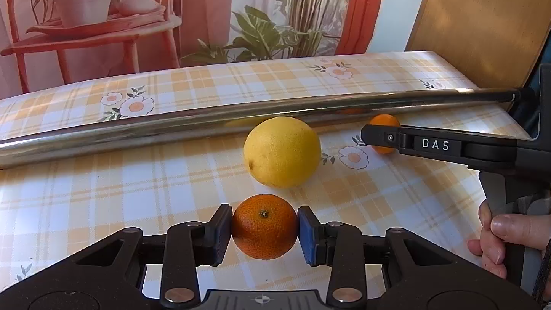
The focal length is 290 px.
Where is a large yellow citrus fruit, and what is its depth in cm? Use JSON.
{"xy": [282, 151], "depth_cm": 19.8}
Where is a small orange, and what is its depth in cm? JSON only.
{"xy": [265, 222], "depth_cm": 12.9}
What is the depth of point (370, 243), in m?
0.091
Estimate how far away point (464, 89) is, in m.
0.351
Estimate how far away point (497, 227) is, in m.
0.148
